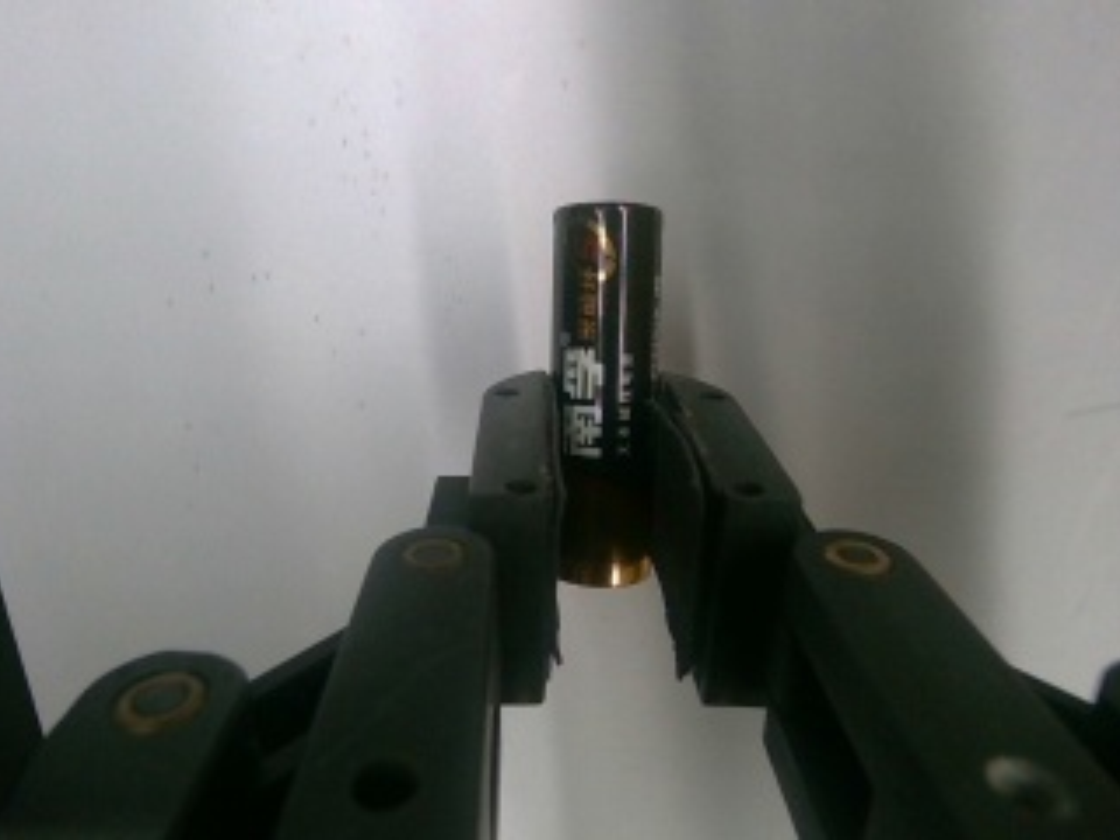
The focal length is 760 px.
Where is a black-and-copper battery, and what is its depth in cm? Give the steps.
Location: (607, 236)
Endpoints: (607, 204), (607, 586)
Span in pixels = 586 - 204 = 382 px
True span ≈ 4.8 cm
Depth = focal length × true span / span in pixels = 760 × 4.8 / 382 = 9.5 cm
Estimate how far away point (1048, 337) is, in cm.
14.8
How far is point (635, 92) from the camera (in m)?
0.135
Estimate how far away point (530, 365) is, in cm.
14.2
